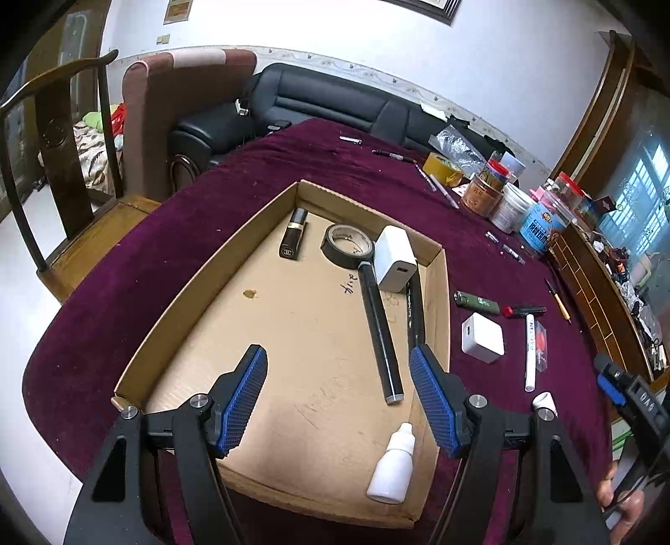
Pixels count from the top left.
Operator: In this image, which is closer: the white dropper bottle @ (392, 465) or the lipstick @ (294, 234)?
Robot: the white dropper bottle
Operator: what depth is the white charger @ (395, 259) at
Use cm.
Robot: ~23.9 centimeters
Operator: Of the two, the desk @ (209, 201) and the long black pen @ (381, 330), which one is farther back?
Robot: the desk
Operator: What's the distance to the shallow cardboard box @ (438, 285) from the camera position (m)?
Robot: ~0.269 meters
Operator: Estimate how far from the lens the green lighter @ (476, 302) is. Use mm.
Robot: ~296 millimeters
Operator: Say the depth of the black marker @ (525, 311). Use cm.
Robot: ~32.6 centimeters
